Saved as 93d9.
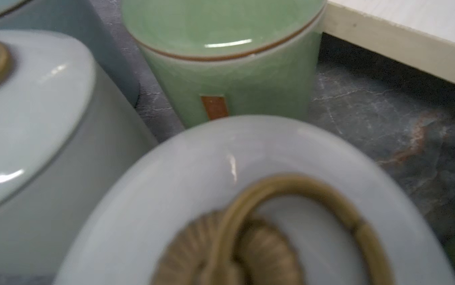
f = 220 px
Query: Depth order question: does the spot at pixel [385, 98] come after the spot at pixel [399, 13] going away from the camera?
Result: Yes.
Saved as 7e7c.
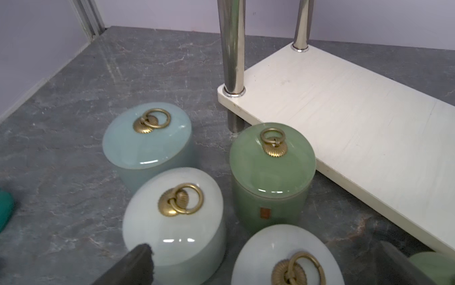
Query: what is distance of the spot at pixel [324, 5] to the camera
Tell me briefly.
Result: Roughly 19.1 in.
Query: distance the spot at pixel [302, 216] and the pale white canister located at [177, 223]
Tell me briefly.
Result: Close to 5.9 in.
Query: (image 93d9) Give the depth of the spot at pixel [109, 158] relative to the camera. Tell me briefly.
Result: Close to 3.3 in.
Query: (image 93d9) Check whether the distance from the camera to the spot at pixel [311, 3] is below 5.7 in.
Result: Yes.
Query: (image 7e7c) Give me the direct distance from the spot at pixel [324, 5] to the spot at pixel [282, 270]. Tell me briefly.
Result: Just about 21.4 in.
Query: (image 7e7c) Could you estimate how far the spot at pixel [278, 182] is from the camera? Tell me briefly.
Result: Around 7.3 in.
